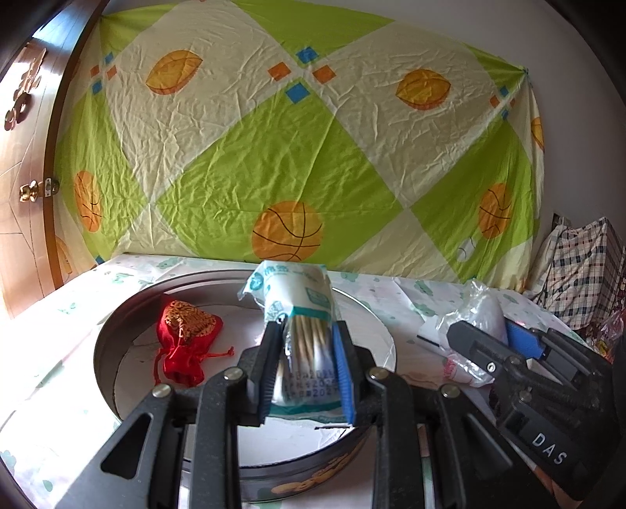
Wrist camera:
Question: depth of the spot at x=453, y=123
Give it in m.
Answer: 0.398 m.

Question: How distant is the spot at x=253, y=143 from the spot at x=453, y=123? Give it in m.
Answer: 0.448 m.

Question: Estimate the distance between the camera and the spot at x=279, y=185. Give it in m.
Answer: 0.441 m.

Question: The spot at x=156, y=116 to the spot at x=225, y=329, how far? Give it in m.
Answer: 0.473 m.

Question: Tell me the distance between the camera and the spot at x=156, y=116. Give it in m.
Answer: 0.366 m.

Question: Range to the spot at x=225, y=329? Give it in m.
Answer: 0.279 m.

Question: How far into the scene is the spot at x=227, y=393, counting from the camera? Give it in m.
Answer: 0.068 m.

